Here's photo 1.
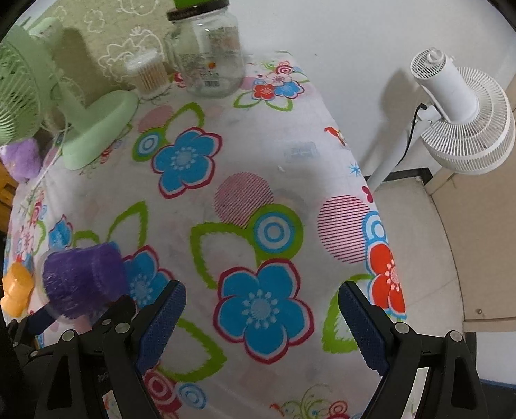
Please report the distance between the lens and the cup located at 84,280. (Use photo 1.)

123 mm

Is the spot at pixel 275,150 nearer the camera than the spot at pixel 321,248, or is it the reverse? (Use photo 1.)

The spot at pixel 321,248

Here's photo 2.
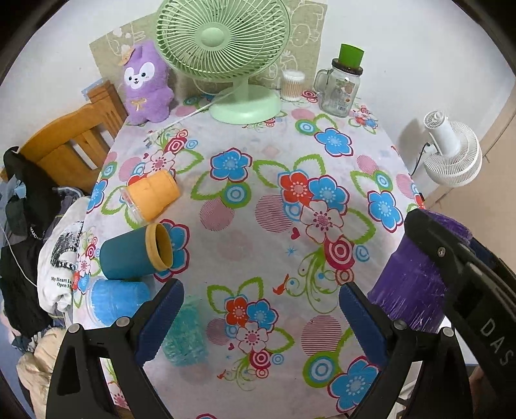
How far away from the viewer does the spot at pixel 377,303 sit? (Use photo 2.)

121 mm

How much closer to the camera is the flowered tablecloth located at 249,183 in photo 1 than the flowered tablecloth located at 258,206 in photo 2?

100 mm

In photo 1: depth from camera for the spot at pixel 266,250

176 mm

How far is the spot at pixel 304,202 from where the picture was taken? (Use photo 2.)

308 mm

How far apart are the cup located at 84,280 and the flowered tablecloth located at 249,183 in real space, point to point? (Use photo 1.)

176 mm

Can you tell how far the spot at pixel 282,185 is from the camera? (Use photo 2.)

321 mm

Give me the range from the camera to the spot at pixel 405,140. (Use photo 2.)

636 mm

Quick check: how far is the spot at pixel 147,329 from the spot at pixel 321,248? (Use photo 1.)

145 mm

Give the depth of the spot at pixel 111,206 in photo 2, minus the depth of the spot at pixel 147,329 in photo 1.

237 mm

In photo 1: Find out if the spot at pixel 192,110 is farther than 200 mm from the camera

Yes

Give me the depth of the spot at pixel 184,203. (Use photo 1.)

201 mm

